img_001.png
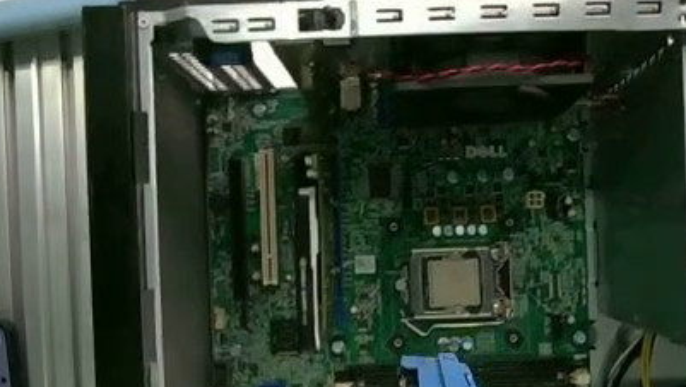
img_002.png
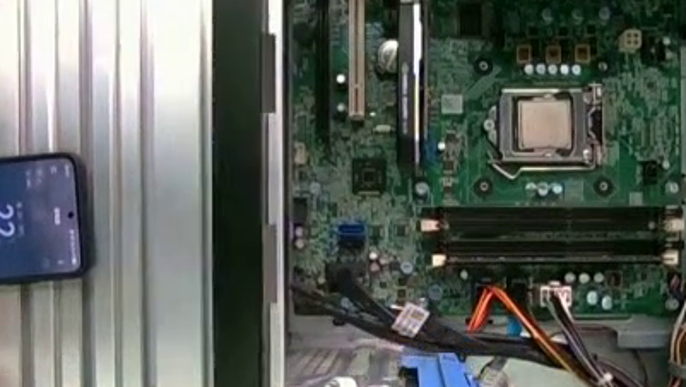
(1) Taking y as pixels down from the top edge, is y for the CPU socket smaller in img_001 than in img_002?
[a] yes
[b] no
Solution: b
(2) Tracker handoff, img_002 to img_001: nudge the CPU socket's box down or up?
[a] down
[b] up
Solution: a
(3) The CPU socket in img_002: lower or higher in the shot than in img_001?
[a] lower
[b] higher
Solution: b
